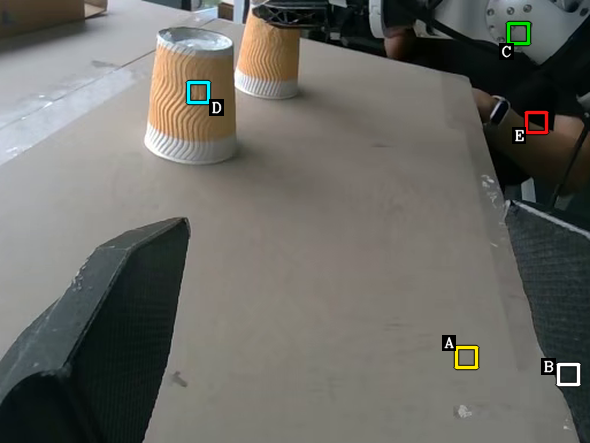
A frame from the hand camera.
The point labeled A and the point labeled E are 0.675 metres apart.
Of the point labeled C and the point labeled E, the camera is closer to the point labeled C.
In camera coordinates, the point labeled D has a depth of 0.317 metres.
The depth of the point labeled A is 0.238 metres.
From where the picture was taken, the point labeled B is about 0.078 metres away.
